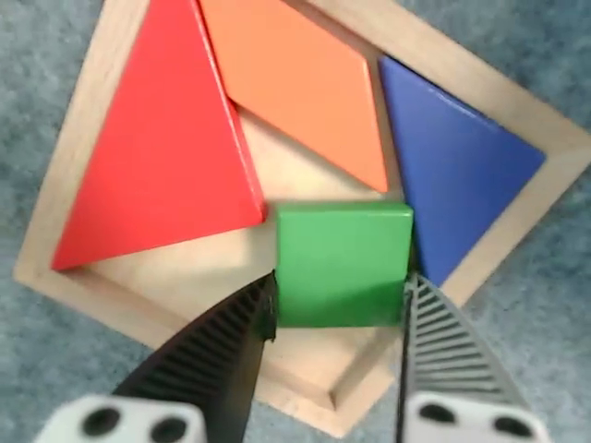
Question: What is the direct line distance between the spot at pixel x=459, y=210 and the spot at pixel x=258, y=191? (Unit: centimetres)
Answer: 5.5 cm

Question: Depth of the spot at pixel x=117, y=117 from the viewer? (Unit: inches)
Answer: 4.4 in

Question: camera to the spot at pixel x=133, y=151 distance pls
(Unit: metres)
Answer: 0.116 m

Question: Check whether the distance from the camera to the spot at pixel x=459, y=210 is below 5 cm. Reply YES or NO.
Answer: NO

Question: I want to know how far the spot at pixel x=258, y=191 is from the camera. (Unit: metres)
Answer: 0.120 m

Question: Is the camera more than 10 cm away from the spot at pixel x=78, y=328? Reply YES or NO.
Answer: YES

